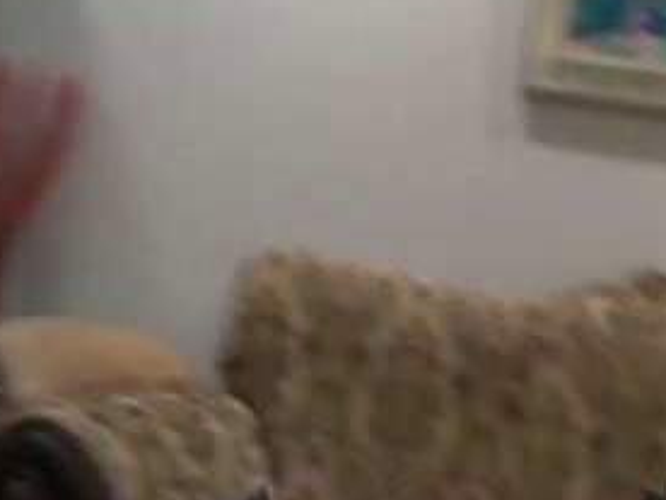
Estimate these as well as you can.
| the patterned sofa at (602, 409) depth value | 165.9 cm |
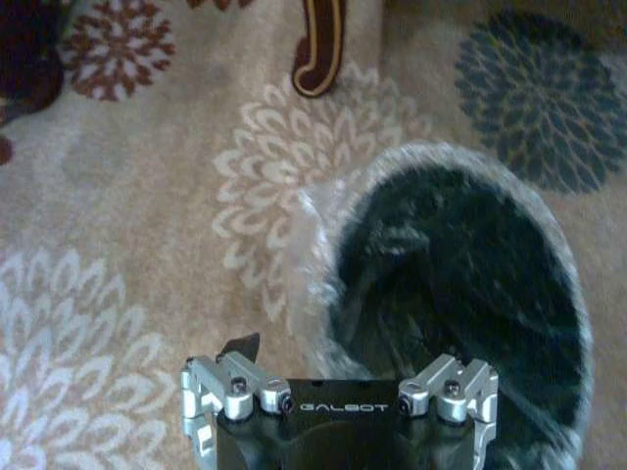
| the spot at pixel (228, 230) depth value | 55.6 cm |
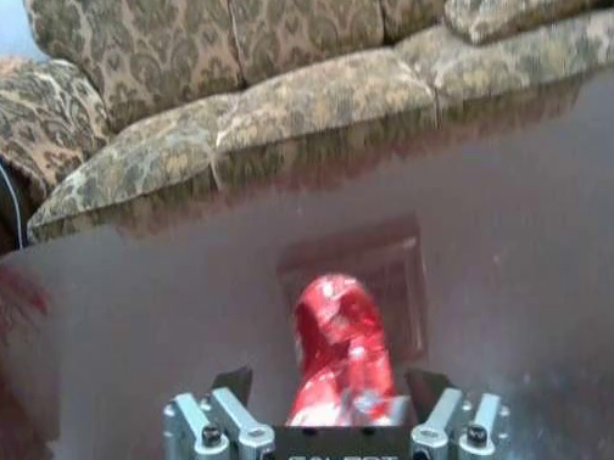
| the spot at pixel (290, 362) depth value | 30.8 cm |
